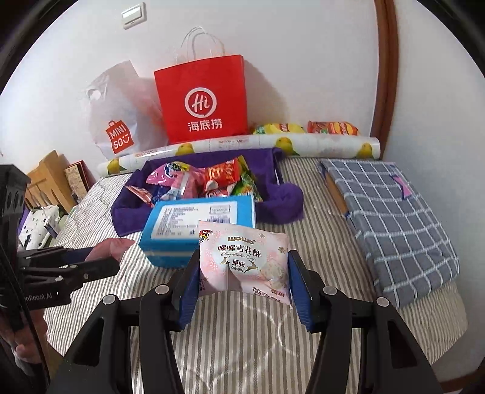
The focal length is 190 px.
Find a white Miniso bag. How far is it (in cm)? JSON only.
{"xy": [125, 121], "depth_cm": 39.7}
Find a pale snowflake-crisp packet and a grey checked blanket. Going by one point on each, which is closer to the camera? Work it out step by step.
Pale snowflake-crisp packet: pixel (243, 259), depth ≈ 9.8 cm
Grey checked blanket: pixel (399, 277), depth ≈ 17.5 cm
Comparison: 9.8 < 17.5
Answer: pale snowflake-crisp packet
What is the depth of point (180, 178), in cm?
30.6
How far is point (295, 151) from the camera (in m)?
0.442
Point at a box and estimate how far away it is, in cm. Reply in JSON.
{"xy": [169, 241], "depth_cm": 21.5}
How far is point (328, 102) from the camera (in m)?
0.498
